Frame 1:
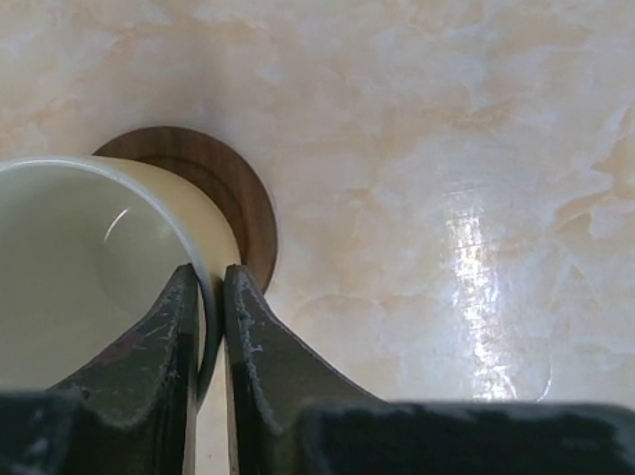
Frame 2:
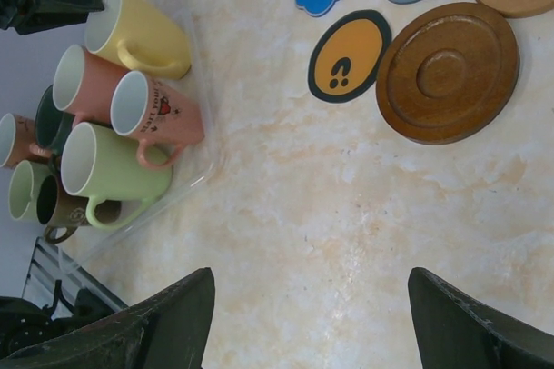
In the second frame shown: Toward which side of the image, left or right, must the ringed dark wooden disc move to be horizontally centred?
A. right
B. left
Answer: B
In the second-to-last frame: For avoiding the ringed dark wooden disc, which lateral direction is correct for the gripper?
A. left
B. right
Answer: B
